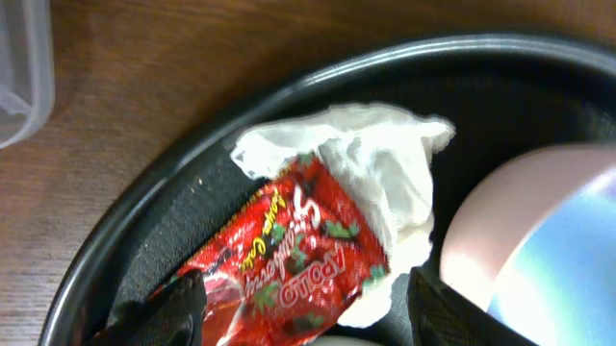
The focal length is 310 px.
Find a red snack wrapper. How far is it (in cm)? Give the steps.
Pixel: (290, 260)
Edges: (230, 221), (332, 325)
Size in the image = sqrt((332 - 230)^2 + (325 - 221)^2) = 146 px
Actual size ≈ 5.5 cm
Depth = focal length * actual size / size in the image = 310 * 5.5 / 146 = 11.7 cm
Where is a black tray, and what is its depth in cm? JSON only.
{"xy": [521, 87], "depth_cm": 13.3}
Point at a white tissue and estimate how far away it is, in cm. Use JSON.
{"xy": [372, 142], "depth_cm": 11.3}
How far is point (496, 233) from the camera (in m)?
0.11
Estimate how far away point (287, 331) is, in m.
0.12
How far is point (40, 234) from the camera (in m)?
0.13
